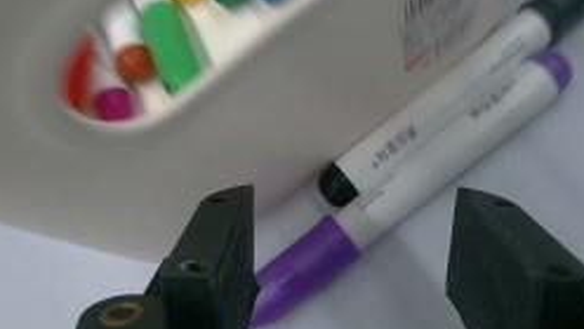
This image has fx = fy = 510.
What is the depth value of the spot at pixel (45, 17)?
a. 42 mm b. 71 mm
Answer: b.
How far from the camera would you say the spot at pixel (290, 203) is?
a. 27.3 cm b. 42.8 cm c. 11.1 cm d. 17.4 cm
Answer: d.
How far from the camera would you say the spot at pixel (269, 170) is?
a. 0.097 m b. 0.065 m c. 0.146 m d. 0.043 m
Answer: c.
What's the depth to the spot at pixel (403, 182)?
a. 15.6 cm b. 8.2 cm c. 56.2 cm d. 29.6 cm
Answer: a.
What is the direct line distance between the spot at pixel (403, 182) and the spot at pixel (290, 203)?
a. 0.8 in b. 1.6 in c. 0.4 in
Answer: b.
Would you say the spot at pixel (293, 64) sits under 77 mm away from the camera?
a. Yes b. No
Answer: b.
